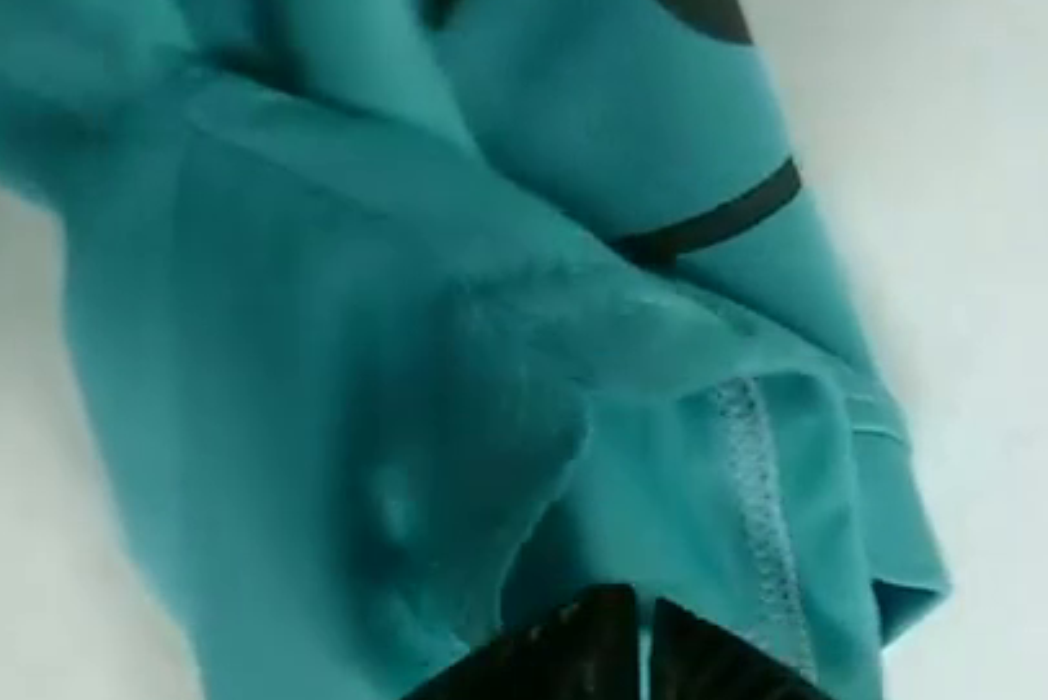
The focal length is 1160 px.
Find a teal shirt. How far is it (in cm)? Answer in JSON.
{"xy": [367, 357], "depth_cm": 13.2}
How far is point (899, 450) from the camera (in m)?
0.169
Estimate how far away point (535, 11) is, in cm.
13.4
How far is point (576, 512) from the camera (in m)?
0.140
